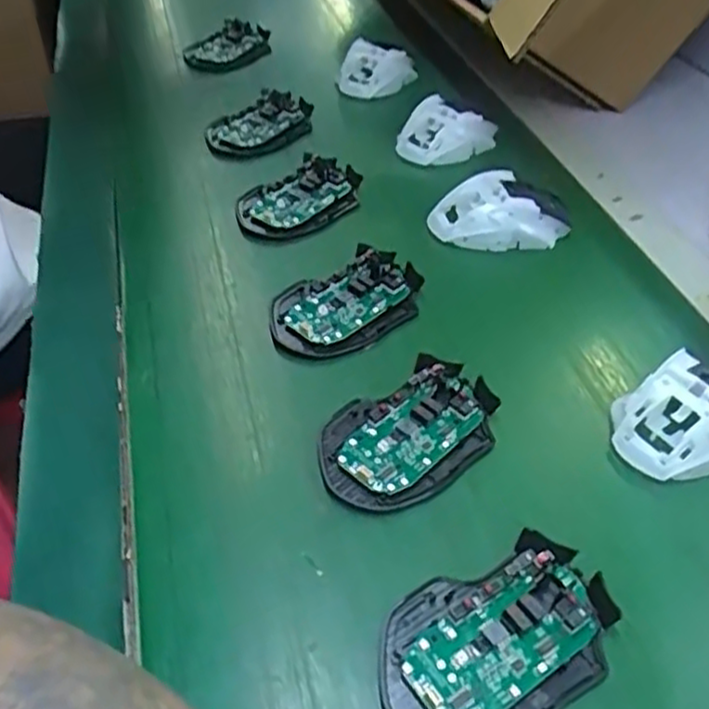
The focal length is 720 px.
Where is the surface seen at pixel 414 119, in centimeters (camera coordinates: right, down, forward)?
(5.6, -21.9, 67.0)

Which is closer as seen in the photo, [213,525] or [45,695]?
[45,695]

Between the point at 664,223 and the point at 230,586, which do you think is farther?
the point at 664,223

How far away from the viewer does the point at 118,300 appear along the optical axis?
498 millimetres

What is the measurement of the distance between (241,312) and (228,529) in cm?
17.2

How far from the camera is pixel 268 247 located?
547mm

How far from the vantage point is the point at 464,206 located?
0.575 meters

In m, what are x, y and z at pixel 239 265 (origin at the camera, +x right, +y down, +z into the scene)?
(-0.086, -0.066, 0.539)

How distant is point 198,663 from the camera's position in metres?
0.322

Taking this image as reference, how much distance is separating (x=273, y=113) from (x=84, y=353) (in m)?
0.338

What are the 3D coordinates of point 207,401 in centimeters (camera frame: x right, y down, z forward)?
(-8.9, 2.8, 43.9)

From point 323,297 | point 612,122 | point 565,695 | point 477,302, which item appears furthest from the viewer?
point 612,122

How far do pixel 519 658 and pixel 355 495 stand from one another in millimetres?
113

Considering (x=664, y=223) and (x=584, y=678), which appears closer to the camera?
(x=584, y=678)

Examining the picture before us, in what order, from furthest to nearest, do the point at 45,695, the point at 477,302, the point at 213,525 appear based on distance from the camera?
the point at 477,302 → the point at 213,525 → the point at 45,695

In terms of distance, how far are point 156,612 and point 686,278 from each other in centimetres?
44.5

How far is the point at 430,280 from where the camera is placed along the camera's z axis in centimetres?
57.5

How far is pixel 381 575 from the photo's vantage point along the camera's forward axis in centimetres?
35.1

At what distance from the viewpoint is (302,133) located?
2.281ft

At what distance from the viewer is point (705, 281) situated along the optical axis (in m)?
0.554

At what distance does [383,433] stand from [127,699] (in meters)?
0.203

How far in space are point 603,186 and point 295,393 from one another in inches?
14.84

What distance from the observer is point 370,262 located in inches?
20.32
